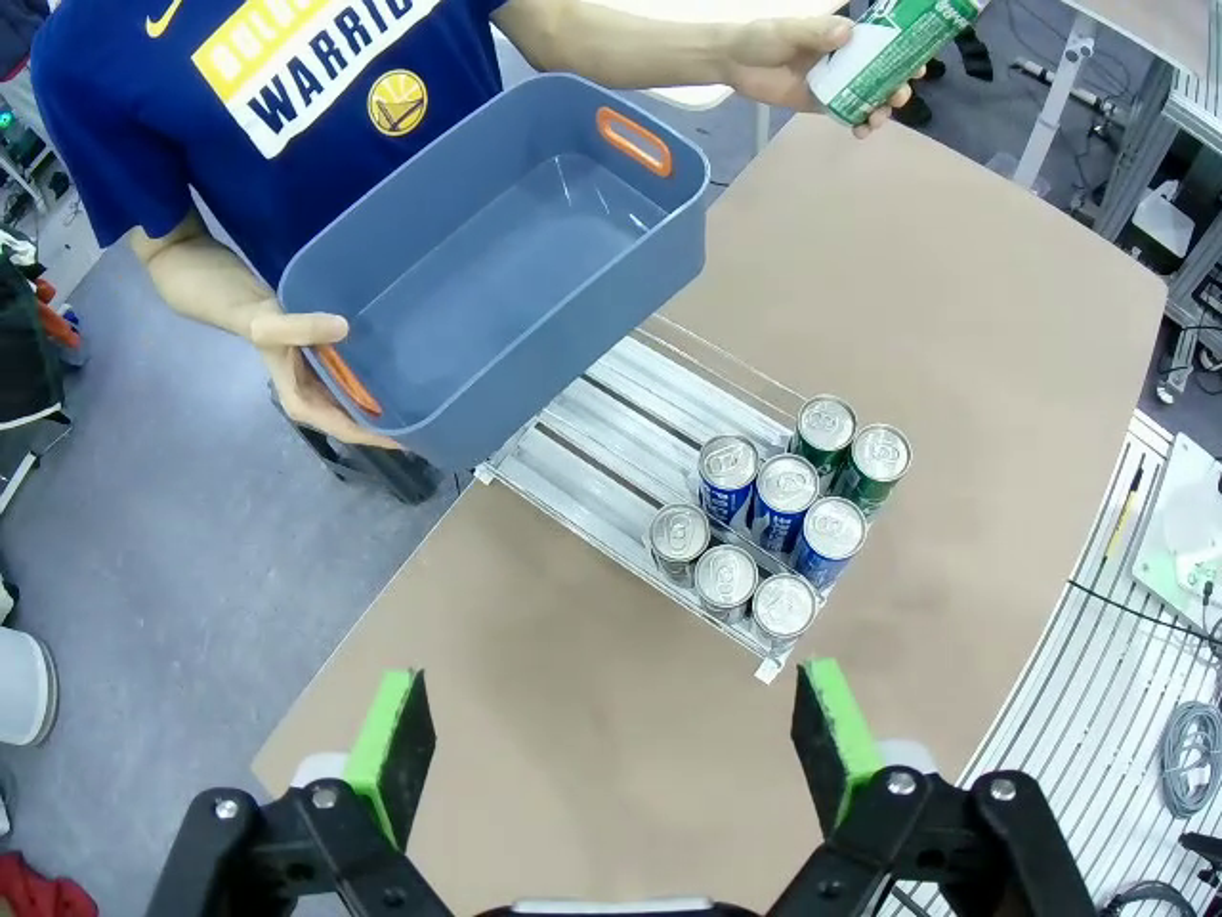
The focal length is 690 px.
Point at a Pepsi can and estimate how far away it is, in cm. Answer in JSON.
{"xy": [728, 457], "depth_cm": 56.8}
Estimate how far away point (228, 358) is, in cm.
201.0
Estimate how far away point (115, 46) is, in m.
0.359
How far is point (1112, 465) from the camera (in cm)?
64.7
